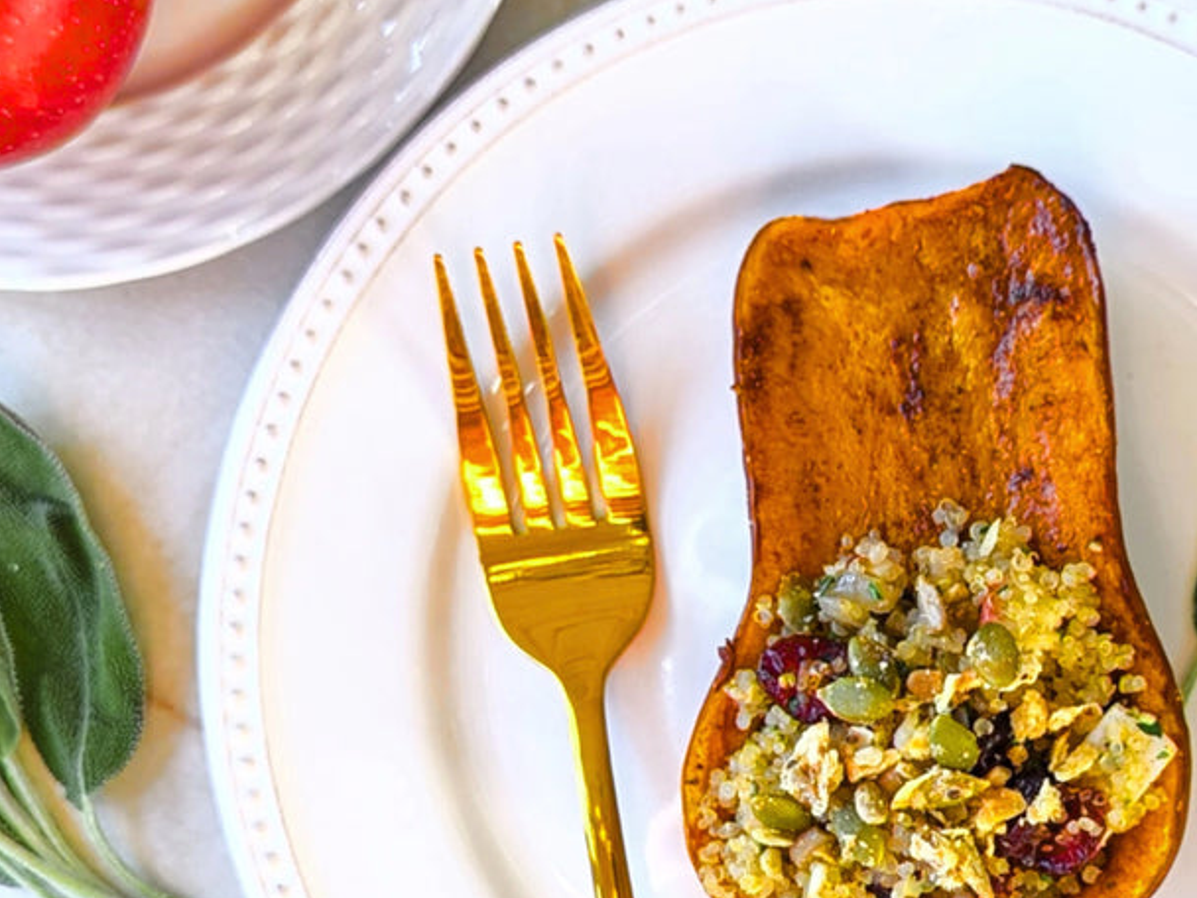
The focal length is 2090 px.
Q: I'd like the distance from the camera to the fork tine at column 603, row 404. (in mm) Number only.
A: 335
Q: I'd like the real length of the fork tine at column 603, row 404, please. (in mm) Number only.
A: 47
